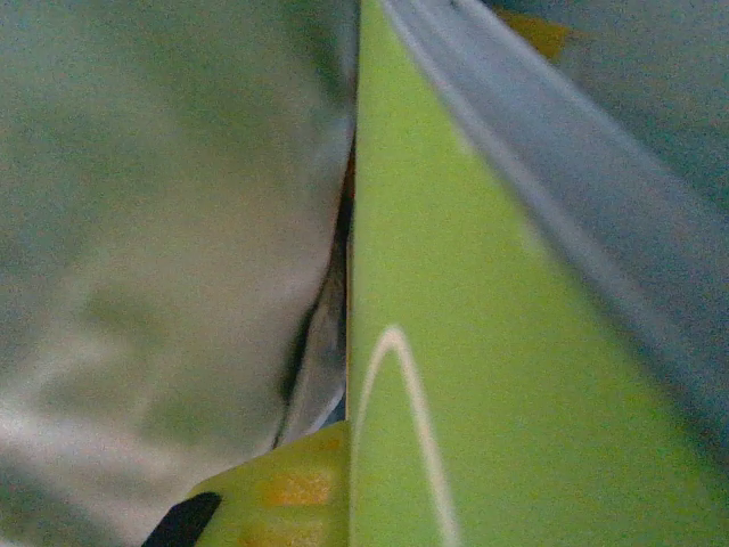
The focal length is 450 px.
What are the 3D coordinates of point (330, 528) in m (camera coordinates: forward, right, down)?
(0.057, -0.005, 0.032)

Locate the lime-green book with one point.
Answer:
(501,376)

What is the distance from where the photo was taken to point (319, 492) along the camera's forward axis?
6.5 cm

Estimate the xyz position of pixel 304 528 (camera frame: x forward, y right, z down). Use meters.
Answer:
(0.058, -0.008, 0.033)

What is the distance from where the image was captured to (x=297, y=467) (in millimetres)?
71

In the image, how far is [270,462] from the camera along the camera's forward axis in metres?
0.072

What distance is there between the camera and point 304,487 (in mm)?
67

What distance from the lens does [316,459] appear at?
0.241 ft

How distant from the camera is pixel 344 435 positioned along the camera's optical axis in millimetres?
81

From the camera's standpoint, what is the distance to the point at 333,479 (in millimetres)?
68

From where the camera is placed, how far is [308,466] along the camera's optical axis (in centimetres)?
7.1
